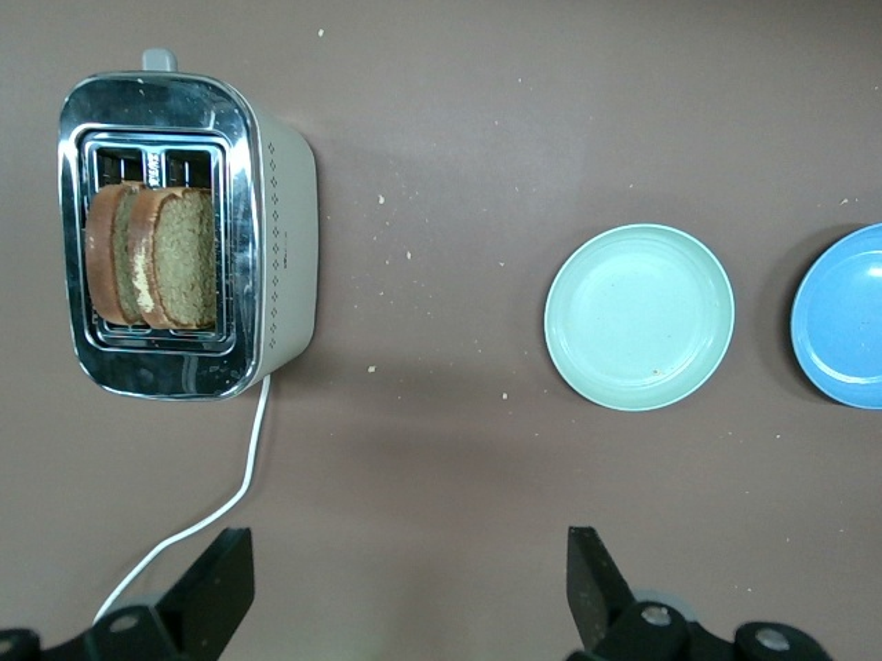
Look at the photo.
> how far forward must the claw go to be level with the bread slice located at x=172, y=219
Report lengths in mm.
222 mm
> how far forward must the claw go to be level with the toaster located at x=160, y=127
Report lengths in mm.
236 mm
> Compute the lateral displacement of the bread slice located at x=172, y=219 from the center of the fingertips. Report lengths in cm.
18 cm left
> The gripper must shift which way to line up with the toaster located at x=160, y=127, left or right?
left
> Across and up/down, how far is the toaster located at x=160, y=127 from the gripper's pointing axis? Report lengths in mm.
196 mm left and 194 mm up
